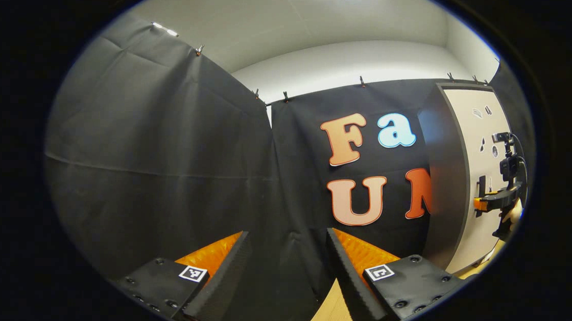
Tell me the distance between the spot at pixel (x=244, y=41) and the spot at pixel (x=264, y=258). (Unit: inches) Format: JSON Answer: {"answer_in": 93.3}
Would you say the spot at pixel (x=221, y=208) lies more than 10 inches from where the camera is? Format: JSON Answer: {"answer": true}
Pick the nearer of the spot at pixel (x=234, y=154) and the spot at pixel (x=244, y=41). Format: JSON Answer: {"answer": "spot at pixel (x=234, y=154)"}
Which of the two, the spot at pixel (x=352, y=250) or the spot at pixel (x=284, y=167), is further from the camera? Format: JSON Answer: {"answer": "spot at pixel (x=284, y=167)"}
Between the spot at pixel (x=264, y=258) and the spot at pixel (x=370, y=201), which is further from where the shot was taken? Format: JSON Answer: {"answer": "spot at pixel (x=370, y=201)"}
Quick check: how far is the spot at pixel (x=370, y=201) from the spot at pixel (x=221, y=208)? (Unit: inches) Format: JSON Answer: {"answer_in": 29.6}
How far does the spot at pixel (x=234, y=154) sit from the spot at pixel (x=352, y=250)? (Unit: inches) Format: JSON Answer: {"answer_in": 24.9}
